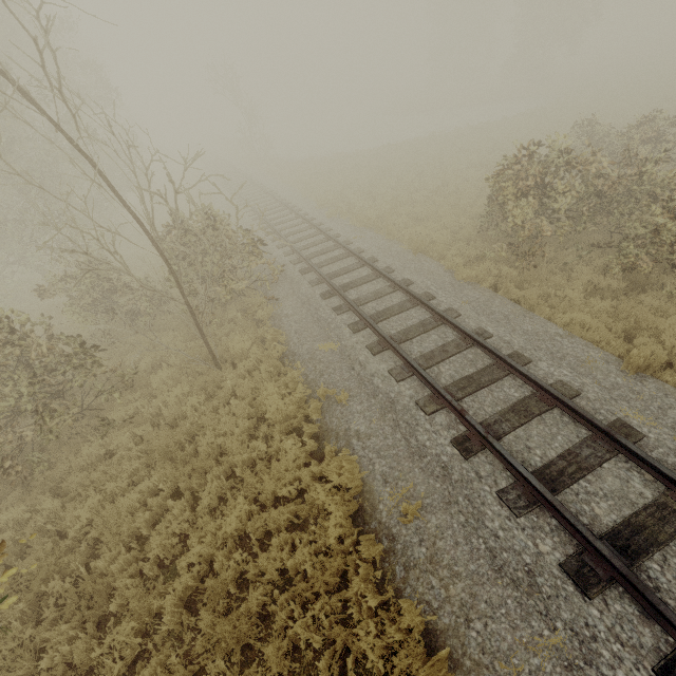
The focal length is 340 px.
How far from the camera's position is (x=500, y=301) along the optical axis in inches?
348

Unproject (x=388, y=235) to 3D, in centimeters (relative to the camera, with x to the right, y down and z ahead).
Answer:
(199, -408, 1339)

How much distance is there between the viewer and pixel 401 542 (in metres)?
4.93

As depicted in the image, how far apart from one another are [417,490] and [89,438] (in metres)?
7.62

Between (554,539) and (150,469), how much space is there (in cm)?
741

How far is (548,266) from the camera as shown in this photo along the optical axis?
985 cm

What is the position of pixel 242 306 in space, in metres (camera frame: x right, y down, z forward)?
(-3.26, -1.06, 11.54)

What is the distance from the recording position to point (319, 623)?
4.70 metres

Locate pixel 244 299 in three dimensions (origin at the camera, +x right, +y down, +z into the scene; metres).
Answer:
(-3.00, -1.24, 10.86)

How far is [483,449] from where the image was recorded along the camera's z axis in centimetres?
554

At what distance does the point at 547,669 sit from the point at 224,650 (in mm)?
4017

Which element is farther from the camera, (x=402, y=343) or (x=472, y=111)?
(x=472, y=111)

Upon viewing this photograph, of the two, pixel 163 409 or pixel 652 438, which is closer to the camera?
pixel 652 438

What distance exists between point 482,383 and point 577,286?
4705mm

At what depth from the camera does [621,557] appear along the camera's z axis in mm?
4086

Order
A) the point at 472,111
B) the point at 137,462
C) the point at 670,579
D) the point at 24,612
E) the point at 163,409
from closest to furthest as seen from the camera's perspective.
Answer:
1. the point at 670,579
2. the point at 24,612
3. the point at 137,462
4. the point at 163,409
5. the point at 472,111

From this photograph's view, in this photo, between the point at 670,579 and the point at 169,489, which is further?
the point at 169,489

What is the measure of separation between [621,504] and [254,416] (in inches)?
265

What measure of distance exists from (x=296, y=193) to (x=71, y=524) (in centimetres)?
1995

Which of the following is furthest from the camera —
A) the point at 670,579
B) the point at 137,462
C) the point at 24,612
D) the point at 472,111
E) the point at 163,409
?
the point at 472,111

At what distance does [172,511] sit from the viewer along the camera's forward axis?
607 centimetres

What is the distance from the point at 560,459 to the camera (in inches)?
202
